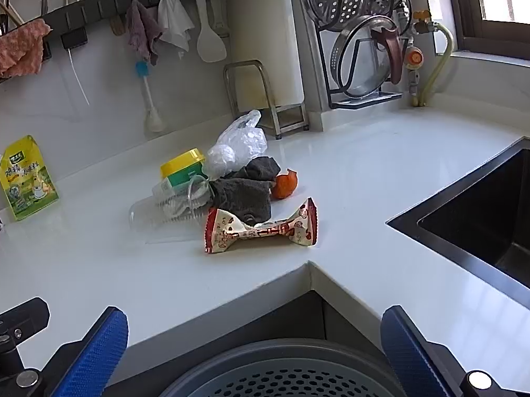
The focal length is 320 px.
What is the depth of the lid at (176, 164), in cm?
44.8
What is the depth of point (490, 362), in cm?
15.7
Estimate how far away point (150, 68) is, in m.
0.67
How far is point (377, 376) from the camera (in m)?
0.25
